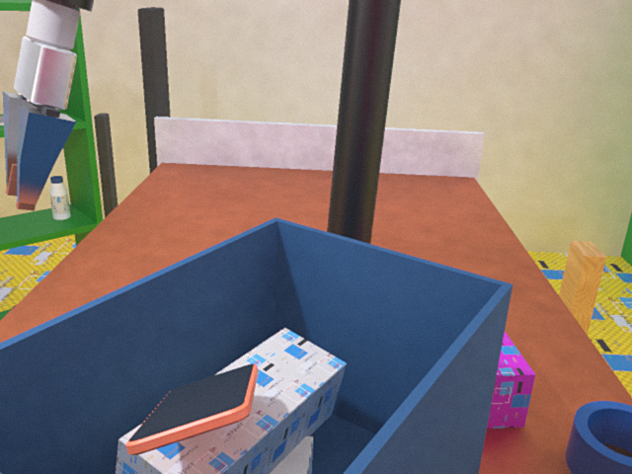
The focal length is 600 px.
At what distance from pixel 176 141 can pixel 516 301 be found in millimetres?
1007

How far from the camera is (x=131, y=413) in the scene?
0.52 m

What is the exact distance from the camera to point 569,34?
253.2 centimetres

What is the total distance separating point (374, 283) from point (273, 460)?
0.625 feet

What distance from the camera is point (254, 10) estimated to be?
259.0cm

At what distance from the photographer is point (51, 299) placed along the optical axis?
910 millimetres

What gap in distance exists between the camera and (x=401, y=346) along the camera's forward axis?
596 millimetres

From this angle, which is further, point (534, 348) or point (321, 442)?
point (534, 348)

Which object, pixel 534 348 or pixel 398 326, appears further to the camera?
pixel 534 348

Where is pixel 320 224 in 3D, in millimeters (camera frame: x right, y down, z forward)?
(10, -25, 1234)

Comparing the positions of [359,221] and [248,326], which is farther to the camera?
[359,221]

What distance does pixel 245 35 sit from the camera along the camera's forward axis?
2632 millimetres

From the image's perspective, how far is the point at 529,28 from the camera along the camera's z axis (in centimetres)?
253.5

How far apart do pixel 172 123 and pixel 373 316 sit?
1.12m

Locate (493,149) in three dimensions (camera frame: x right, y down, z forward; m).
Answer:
(0.824, -0.406, 2.746)

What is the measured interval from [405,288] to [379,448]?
10.25 inches

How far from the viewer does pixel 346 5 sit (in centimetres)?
255.5
